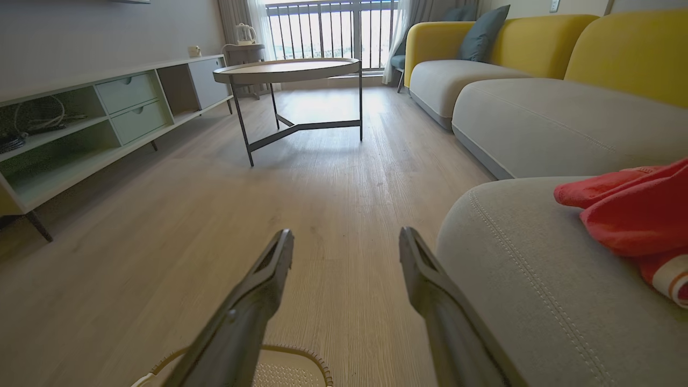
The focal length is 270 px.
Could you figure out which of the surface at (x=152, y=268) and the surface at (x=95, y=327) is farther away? The surface at (x=152, y=268)
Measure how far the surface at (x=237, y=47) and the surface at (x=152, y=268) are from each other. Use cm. Roughly 263.6 centimeters
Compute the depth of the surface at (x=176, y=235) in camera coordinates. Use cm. Roughly 96.3 centimeters
